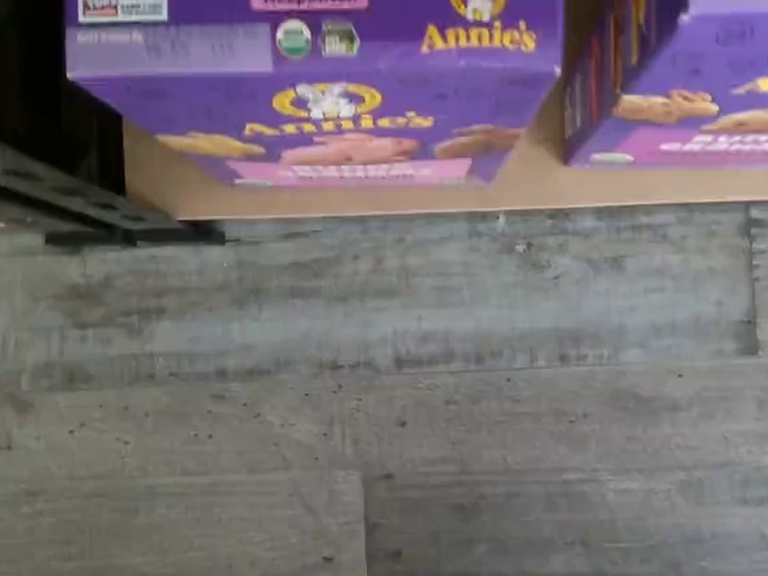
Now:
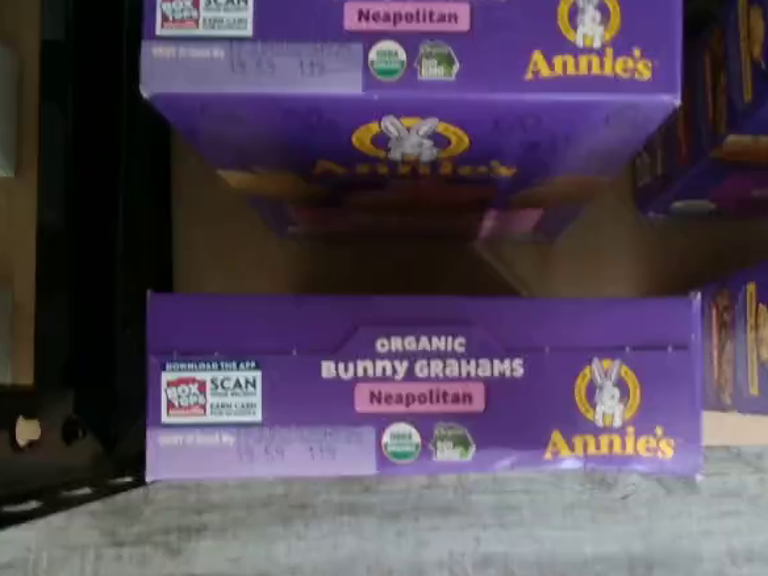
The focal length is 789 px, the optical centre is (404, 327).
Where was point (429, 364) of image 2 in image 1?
out of view
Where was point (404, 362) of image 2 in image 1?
out of view
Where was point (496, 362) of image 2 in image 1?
out of view
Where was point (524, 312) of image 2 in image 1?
out of view
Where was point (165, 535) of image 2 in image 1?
[126, 318]
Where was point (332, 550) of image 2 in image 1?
[284, 329]
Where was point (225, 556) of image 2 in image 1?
[184, 336]
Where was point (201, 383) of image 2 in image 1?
out of view
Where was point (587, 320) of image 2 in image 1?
out of view
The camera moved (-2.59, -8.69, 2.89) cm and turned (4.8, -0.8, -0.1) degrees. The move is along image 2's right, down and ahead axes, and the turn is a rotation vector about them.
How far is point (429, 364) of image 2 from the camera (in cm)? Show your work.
In image 1: out of view, so can't triangulate
Estimated depth ≈ 19.3 cm
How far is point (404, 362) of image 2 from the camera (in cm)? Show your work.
In image 1: out of view, so can't triangulate
Estimated depth ≈ 19.3 cm
